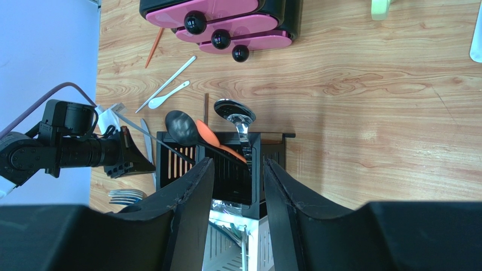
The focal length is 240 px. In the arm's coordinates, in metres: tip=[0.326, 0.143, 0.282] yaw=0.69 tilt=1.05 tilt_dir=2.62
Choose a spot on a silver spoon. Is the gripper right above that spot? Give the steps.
Silver spoon: at (233, 111)
Spot straight below the gripper: (328, 154)
Error right in the picture: about -0.053 m
Error up in the picture: about 0.047 m
Picture right, in the arm's axes = (cos(yaw), sin(yaw)) = (cos(0.69), sin(0.69)) = (0.771, 0.637)
Picture up, in the arm's axes = (-sin(yaw), cos(yaw)) = (-0.637, 0.771)
Move = error right * picture right + error up * picture up = -0.053 * (0.771, 0.637) + 0.047 * (-0.637, 0.771) = (-0.071, 0.002) m
Goal = tip + move = (0.326, 0.143) + (-0.071, 0.002) = (0.255, 0.145) m
Distance to move = sqrt((-0.071)^2 + 0.002^2) = 0.071 m
Lined up (within 0.02 m)? 0.071 >= 0.02, so no
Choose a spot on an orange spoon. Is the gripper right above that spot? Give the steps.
Orange spoon: at (206, 133)
Spot straight below the gripper: (328, 154)
Error right in the picture: about -0.113 m
Error up in the picture: about 0.030 m
Picture right, in the arm's axes = (cos(yaw), sin(yaw)) = (cos(0.69), sin(0.69)) = (0.771, 0.637)
Picture up, in the arm's axes = (-sin(yaw), cos(yaw)) = (-0.637, 0.771)
Move = error right * picture right + error up * picture up = -0.113 * (0.771, 0.637) + 0.030 * (-0.637, 0.771) = (-0.106, -0.049) m
Goal = tip + move = (0.326, 0.143) + (-0.106, -0.049) = (0.220, 0.094) m
Distance to move = sqrt((-0.106)^2 + (-0.049)^2) = 0.117 m
Lined up (within 0.02 m)? 0.117 >= 0.02, so no
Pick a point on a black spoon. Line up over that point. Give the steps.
Black spoon: at (181, 126)
Spot straight below the gripper: (328, 154)
Error right in the picture: about -0.153 m
Error up in the picture: about 0.039 m
Picture right, in the arm's axes = (cos(yaw), sin(yaw)) = (cos(0.69), sin(0.69)) = (0.771, 0.637)
Picture up, in the arm's axes = (-sin(yaw), cos(yaw)) = (-0.637, 0.771)
Move = error right * picture right + error up * picture up = -0.153 * (0.771, 0.637) + 0.039 * (-0.637, 0.771) = (-0.143, -0.067) m
Goal = tip + move = (0.326, 0.143) + (-0.143, -0.067) = (0.183, 0.076) m
Distance to move = sqrt((-0.143)^2 + (-0.067)^2) = 0.158 m
Lined up before moving (within 0.02 m)? 0.158 >= 0.02, so no
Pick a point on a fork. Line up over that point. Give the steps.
Fork: at (126, 197)
Spot straight below the gripper: (328, 154)
Error right in the picture: about -0.251 m
Error up in the picture: about -0.060 m
Picture right, in the arm's axes = (cos(yaw), sin(yaw)) = (cos(0.69), sin(0.69)) = (0.771, 0.637)
Picture up, in the arm's axes = (-sin(yaw), cos(yaw)) = (-0.637, 0.771)
Move = error right * picture right + error up * picture up = -0.251 * (0.771, 0.637) + (-0.060) * (-0.637, 0.771) = (-0.155, -0.206) m
Goal = tip + move = (0.326, 0.143) + (-0.155, -0.206) = (0.171, -0.063) m
Distance to move = sqrt((-0.155)^2 + (-0.206)^2) = 0.258 m
Lined up before moving (within 0.02 m)? 0.258 >= 0.02, so no
